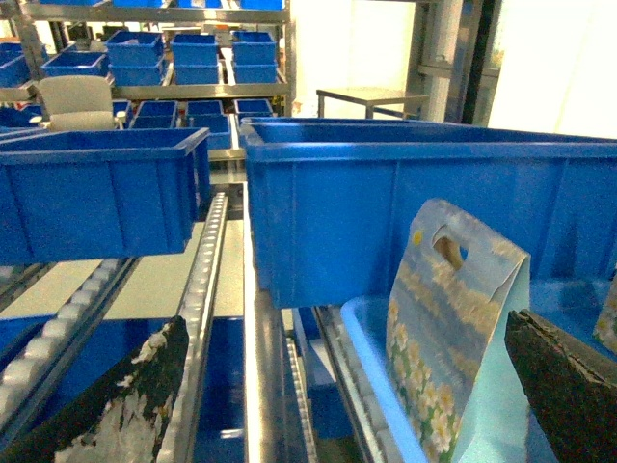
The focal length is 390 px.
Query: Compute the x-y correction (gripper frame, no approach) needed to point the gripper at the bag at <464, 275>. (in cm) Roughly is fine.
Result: 8cm to the right; 7cm down
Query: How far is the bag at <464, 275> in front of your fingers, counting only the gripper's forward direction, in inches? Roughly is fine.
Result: 4in
